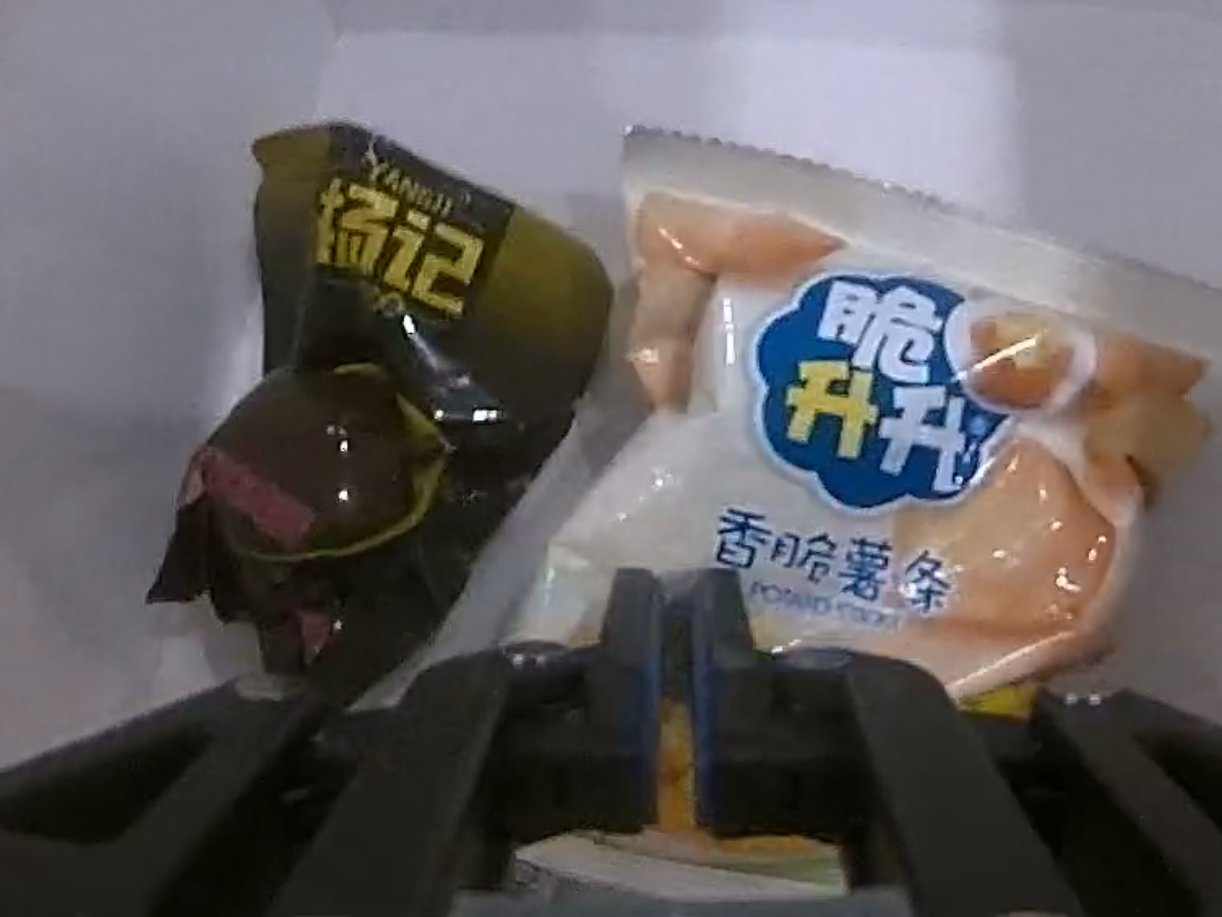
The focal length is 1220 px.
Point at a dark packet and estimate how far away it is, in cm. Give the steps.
Pixel: (432, 320)
Edge pixels: (245, 620), (465, 180)
Span in pixels = sqrt((465 - 245)^2 + (620 - 180)^2) = 492 px
True span: about 7.9 cm
Distance from the camera = focal length * true span / span in pixels = 1220 * 7.9 / 492 = 19.6 cm
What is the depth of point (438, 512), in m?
0.18
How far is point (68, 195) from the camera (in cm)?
17.2
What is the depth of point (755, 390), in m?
0.16
